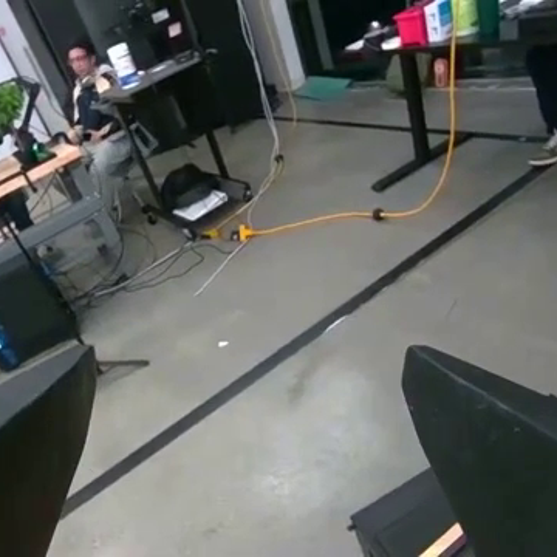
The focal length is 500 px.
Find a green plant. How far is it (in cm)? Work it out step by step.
Position in the image: (2, 99)
Opposite edges: (1, 84), (1, 127)
Size in pixels = 127 - 84 = 43 px
Physical size ≈ 20.7 cm
Depth = focal length × physical size / size in pixels = 500 × 20.7 / 43 = 240.7 cm
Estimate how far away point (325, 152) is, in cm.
356.2
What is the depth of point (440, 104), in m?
3.48
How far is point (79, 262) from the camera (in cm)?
324.4
